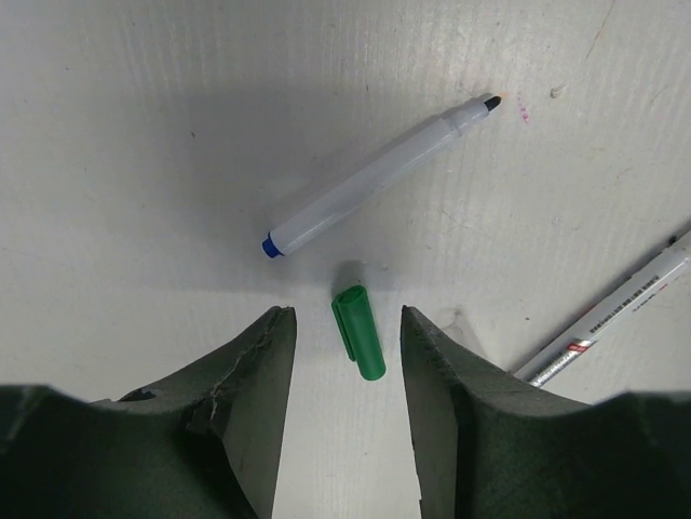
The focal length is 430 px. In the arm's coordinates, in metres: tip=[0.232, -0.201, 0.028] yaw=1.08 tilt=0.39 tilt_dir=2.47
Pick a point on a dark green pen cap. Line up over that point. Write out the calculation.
Dark green pen cap: at (358, 332)
Where the gripper would land: (345, 304)
Gap right in the image ≈ 0.006 m
Gap up in the image ≈ -0.013 m
Image right, in the arm's axes = (cos(yaw), sin(yaw)) = (cos(1.08), sin(1.08)) = (0.471, 0.882)
Image up, in the arm's axes = (-sin(yaw), cos(yaw)) = (-0.882, 0.471)
Move = gap right × image right + gap up × image up = 0.006 × (0.471, 0.882) + (-0.013) × (-0.882, 0.471) = (0.014, -0.001) m
Goal = tip + move = (0.232, -0.201) + (0.014, -0.001) = (0.246, -0.202) m
Distance to move = √(0.014² + (-0.001)²) = 0.014 m
Lined up to begin with (within 0.02 m)? 0.014 < 0.02, so yes
